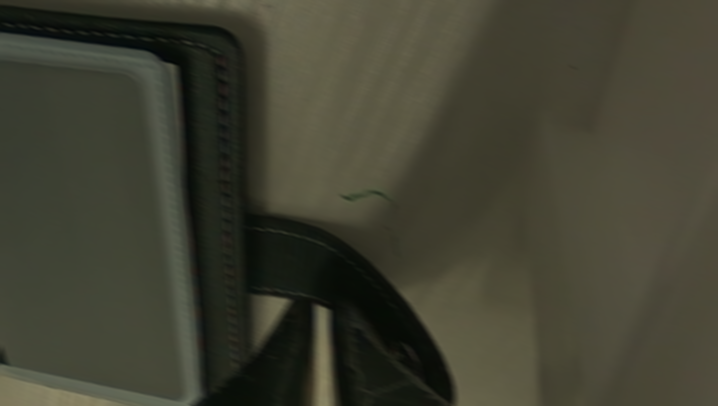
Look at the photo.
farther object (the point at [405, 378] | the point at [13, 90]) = The point at [13, 90]
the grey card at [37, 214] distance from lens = 14 cm
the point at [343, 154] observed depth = 14 cm
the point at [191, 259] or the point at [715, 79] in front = The point at [715, 79]
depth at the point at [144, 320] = 15 cm
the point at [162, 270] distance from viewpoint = 15 cm
